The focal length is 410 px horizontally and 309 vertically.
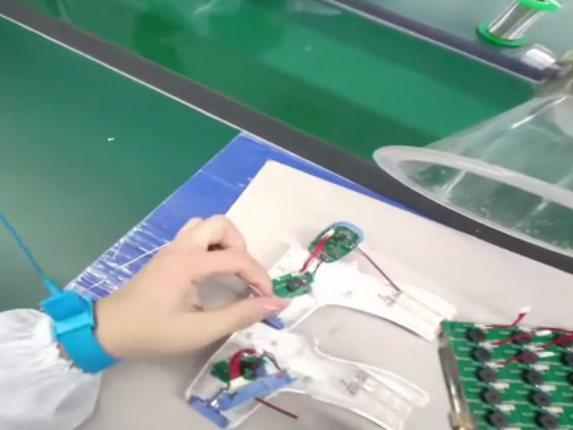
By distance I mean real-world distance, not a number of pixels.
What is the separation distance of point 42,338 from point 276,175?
9.70 inches

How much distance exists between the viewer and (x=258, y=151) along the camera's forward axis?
388 millimetres

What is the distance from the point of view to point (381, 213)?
1.289 feet

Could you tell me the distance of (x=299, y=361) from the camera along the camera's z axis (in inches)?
12.11

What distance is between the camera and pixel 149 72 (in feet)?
1.341

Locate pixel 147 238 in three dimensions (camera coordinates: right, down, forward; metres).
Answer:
(-0.114, 0.025, 0.328)

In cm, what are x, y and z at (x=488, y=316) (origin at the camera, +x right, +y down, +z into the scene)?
(15.8, 10.6, 36.7)

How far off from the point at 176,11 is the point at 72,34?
378 millimetres

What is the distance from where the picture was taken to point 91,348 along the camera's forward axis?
22.7cm

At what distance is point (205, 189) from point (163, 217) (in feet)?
0.163

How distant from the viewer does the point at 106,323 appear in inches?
8.92

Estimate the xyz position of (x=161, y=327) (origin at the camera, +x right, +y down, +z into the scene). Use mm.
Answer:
(-68, 80, 223)

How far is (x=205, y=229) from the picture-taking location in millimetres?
264

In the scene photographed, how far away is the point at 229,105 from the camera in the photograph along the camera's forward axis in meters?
0.421

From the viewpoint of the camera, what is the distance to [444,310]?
0.351 m
